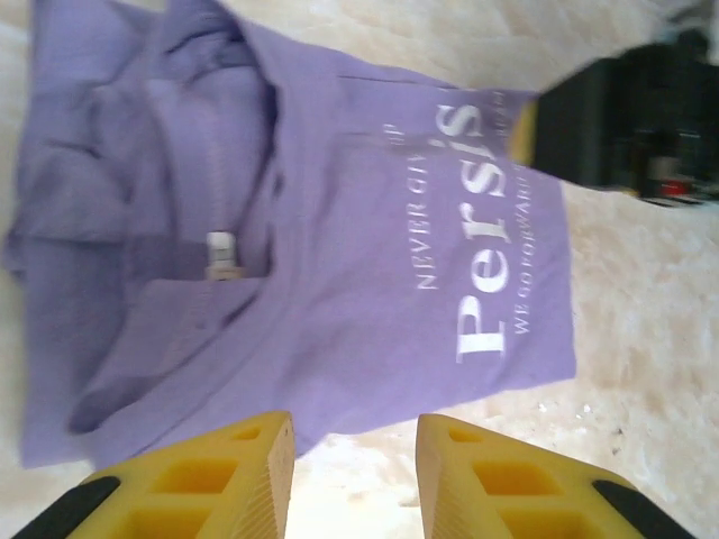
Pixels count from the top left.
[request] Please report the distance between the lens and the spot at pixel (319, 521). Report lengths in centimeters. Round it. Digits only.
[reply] 23
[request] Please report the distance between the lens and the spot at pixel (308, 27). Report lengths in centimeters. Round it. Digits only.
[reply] 27
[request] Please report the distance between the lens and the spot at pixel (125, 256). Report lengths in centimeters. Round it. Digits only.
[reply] 19
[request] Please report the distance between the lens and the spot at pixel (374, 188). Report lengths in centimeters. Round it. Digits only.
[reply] 24
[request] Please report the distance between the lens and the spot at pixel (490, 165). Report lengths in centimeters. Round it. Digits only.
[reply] 28
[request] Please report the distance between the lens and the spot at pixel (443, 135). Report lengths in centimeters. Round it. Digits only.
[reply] 28
